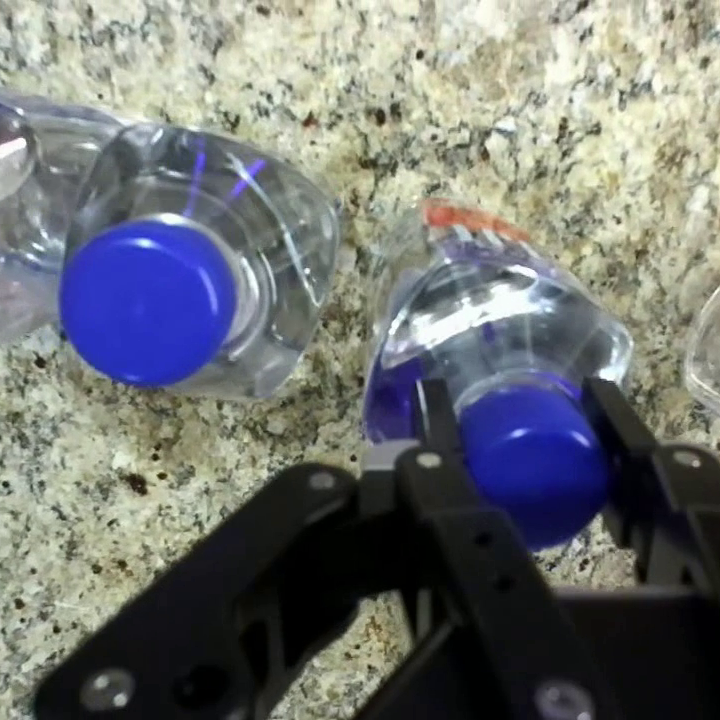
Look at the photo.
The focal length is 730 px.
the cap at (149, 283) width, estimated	3.0 cm.
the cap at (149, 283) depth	12.9 cm.
